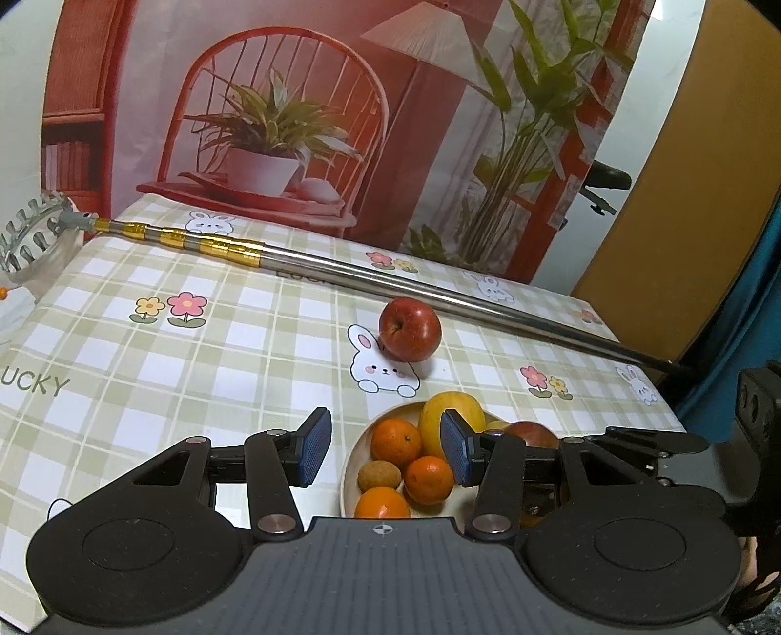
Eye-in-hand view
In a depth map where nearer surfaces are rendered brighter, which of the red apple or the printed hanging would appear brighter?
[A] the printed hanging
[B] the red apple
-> [B] the red apple
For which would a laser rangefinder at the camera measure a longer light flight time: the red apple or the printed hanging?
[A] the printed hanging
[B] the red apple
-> [A] the printed hanging
